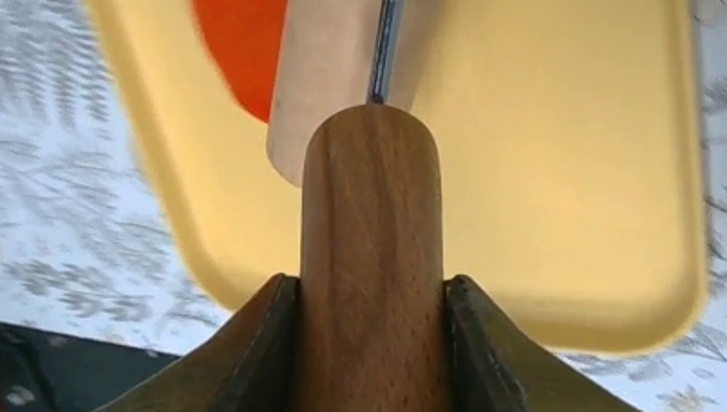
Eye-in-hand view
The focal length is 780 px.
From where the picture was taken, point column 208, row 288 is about 14.5 inches away.
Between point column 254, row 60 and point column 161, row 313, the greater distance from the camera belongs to point column 161, row 313.
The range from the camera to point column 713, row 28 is 8.6 inches.
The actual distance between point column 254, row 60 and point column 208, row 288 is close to 4.8 inches.
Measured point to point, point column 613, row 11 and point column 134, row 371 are 13.1 inches apart.
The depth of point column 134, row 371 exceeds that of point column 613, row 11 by 8.6 inches.
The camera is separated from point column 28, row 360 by 19.2 inches.
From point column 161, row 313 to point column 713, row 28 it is 11.7 inches.
